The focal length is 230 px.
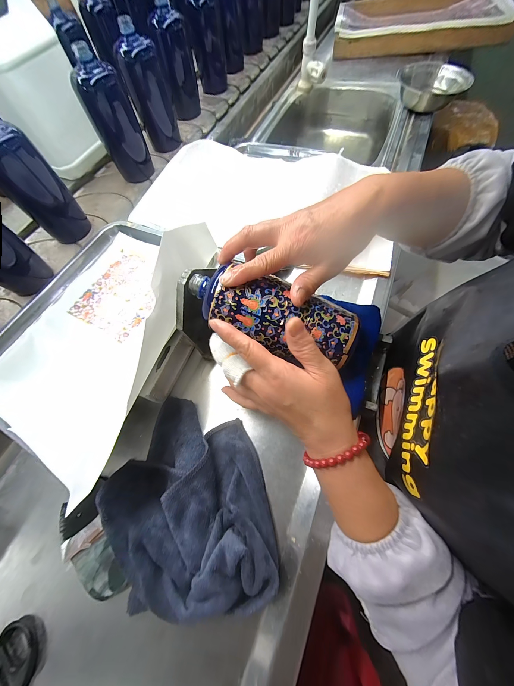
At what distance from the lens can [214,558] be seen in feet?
0.717

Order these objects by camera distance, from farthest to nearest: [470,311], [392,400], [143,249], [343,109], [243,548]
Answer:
1. [343,109]
2. [143,249]
3. [392,400]
4. [243,548]
5. [470,311]

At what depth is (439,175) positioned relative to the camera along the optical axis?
0.238m

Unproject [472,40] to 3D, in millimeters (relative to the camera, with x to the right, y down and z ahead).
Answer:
(681, -957, 740)

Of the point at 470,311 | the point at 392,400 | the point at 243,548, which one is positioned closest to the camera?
the point at 470,311

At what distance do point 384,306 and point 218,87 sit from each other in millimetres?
850

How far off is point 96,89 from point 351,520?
2.412 ft

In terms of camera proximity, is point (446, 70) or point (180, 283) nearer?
point (180, 283)

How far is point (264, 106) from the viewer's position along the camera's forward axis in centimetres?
70.5

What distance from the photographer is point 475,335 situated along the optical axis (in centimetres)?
17.3

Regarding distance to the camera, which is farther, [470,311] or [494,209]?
[494,209]

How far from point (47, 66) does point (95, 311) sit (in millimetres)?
479

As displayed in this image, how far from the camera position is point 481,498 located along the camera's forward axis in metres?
0.152

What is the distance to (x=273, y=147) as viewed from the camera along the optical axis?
1.765 ft

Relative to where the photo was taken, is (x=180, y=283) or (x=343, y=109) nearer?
(x=180, y=283)

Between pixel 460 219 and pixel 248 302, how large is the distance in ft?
0.792

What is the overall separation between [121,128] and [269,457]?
2.181 ft

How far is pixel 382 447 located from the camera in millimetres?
320

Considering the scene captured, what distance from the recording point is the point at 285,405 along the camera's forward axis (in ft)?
0.688

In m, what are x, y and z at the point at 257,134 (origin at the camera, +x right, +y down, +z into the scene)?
(0.001, -0.544, 0.611)

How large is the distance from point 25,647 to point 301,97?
3.970 ft

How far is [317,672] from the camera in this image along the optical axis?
43.5 centimetres

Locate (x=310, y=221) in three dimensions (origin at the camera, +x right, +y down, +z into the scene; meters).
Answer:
(0.049, -0.111, 0.215)
